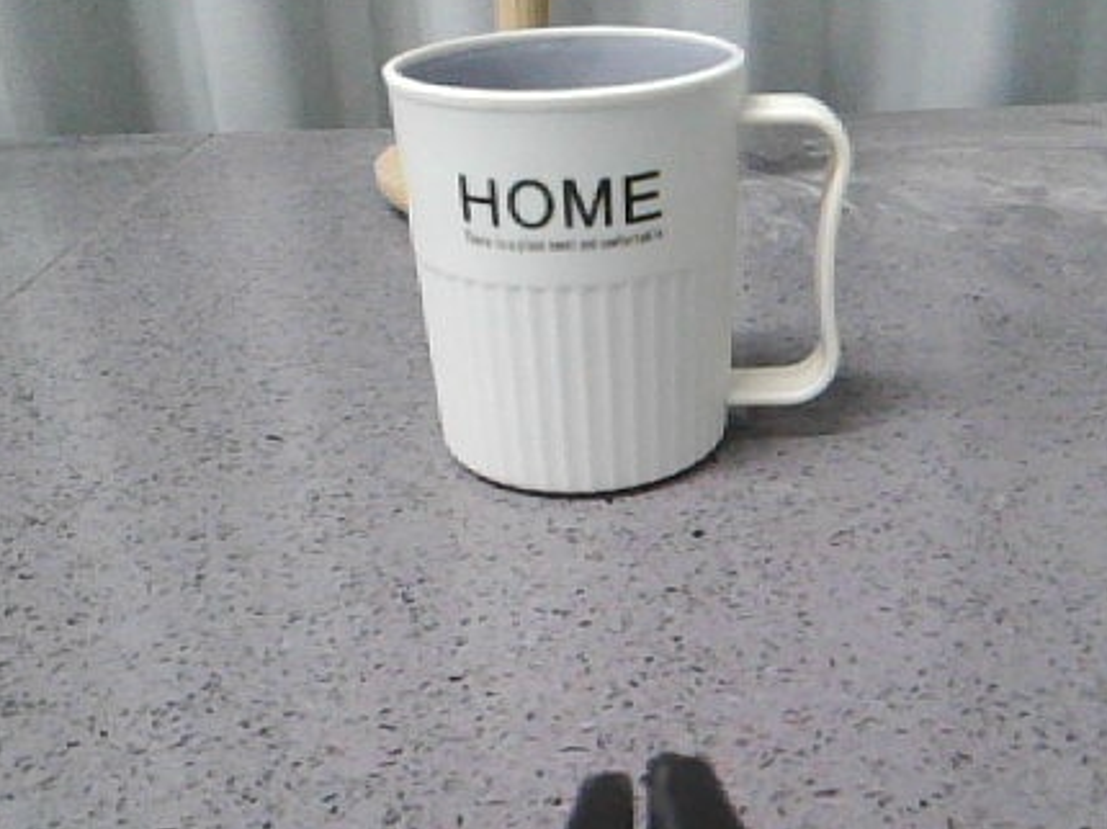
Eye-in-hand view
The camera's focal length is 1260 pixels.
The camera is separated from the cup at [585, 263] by 28 cm.
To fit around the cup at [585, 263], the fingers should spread 11 cm.
